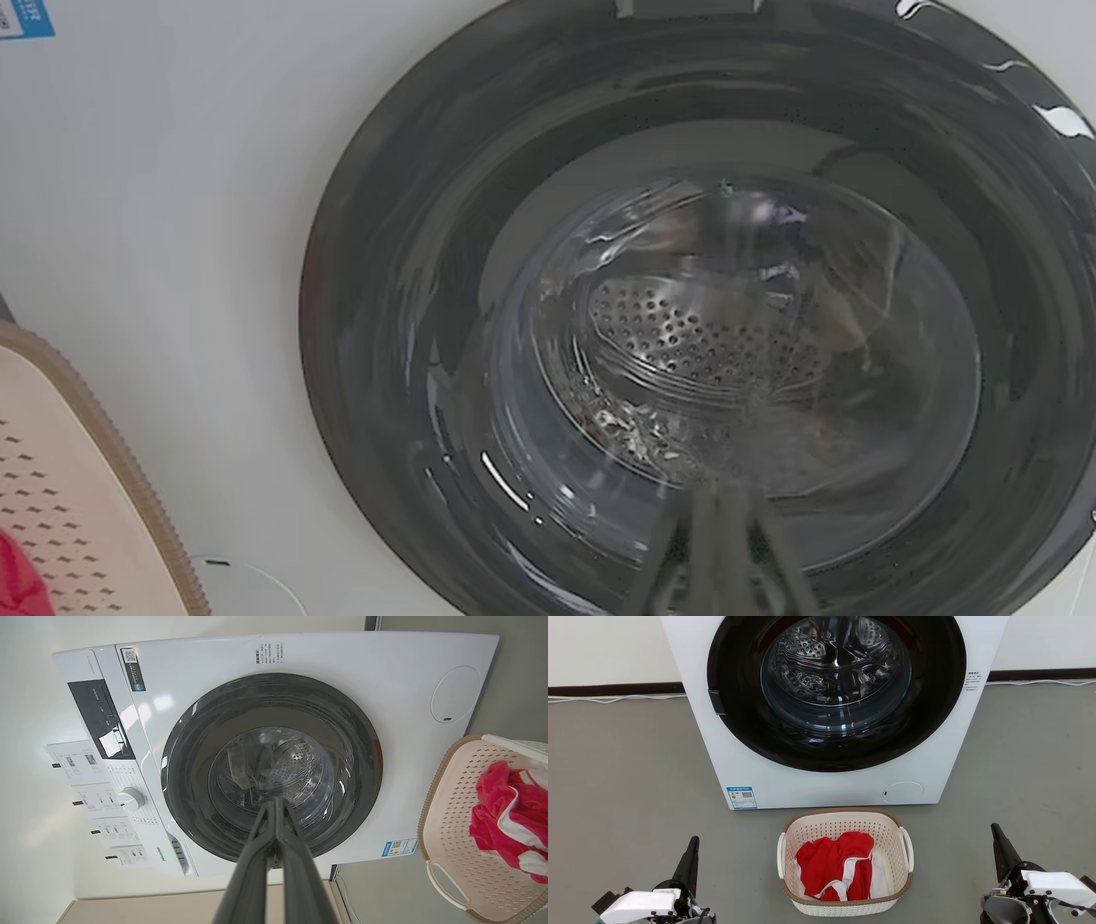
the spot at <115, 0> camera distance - 468 mm
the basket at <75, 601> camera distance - 549 mm
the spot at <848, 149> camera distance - 394 mm
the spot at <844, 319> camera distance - 471 mm
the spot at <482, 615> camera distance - 586 mm
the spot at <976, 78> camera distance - 340 mm
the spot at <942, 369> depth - 446 mm
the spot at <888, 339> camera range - 461 mm
